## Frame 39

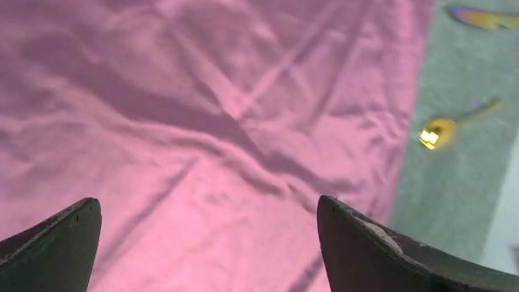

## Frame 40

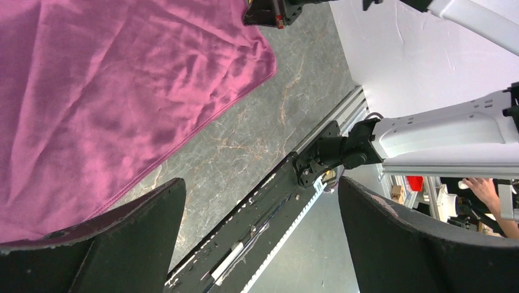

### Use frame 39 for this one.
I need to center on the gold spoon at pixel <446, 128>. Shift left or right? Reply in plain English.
Relative to my fingers, the gold spoon at pixel <446, 128> is on my right.

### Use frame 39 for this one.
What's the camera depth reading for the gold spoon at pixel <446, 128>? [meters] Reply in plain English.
Measured from the camera, the gold spoon at pixel <446, 128> is 0.473 meters away.

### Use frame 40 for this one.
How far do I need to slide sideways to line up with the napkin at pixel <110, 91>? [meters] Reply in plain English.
Compared with the fingertips, the napkin at pixel <110, 91> sits off to the side by 0.177 meters left.

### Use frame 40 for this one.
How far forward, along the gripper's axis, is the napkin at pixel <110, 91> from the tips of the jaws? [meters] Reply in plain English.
Measured along the approach axis, the fingertips are short of the napkin at pixel <110, 91> by 0.167 meters.

